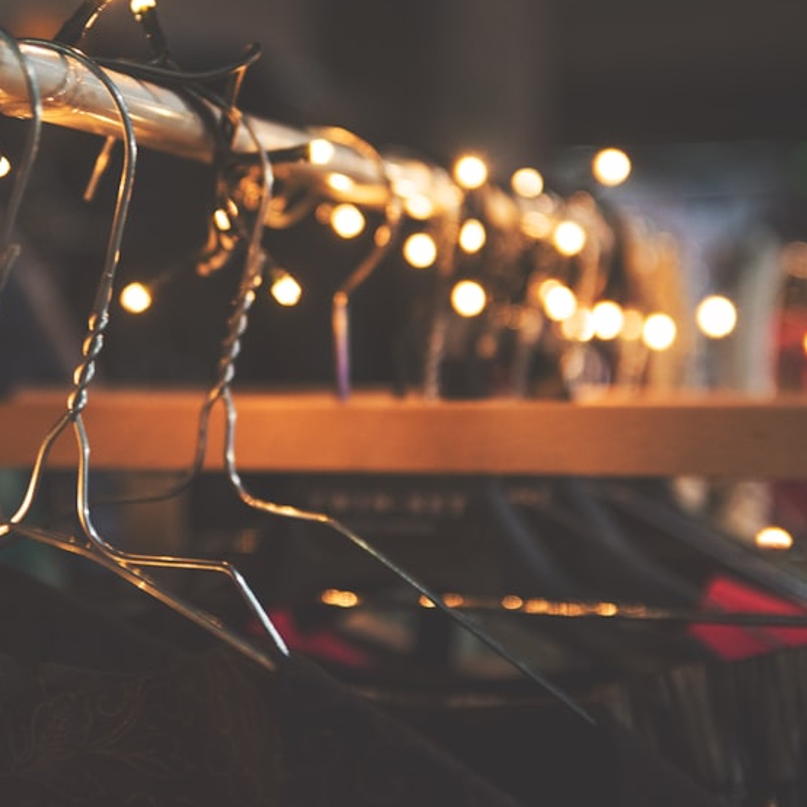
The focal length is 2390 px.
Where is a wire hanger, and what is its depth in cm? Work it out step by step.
Pixel: (80, 431)
Edge pixels: (28, 40), (112, 573)
Apparent size = √((112 − 28)² + (573 − 40)²) = 540 px
True size ≈ 15.0 cm
Depth = focal length × true size / apparent size = 2390 × 15.0 / 540 = 66.4 cm
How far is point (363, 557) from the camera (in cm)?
91.0
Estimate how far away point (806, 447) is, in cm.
75.9
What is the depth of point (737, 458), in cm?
76.6
